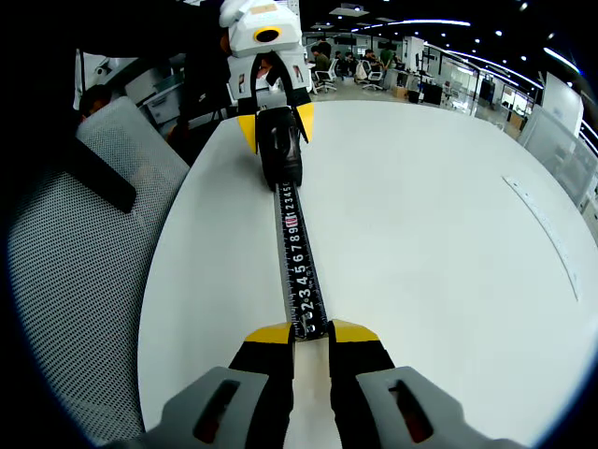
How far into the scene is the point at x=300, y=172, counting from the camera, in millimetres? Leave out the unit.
214
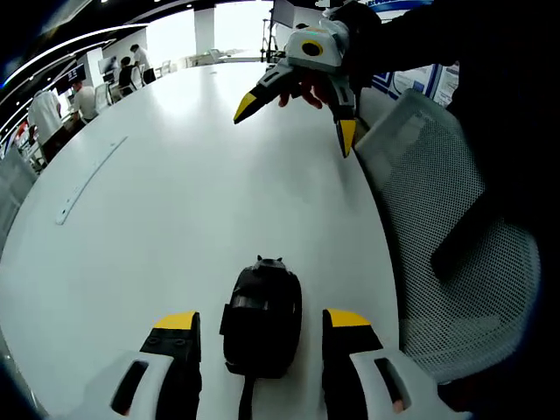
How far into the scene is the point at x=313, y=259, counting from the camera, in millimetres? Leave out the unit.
203
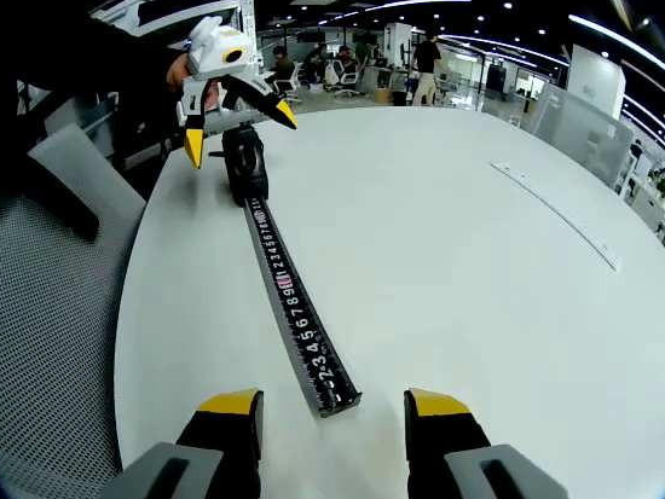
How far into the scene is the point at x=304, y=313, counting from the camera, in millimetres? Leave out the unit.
169
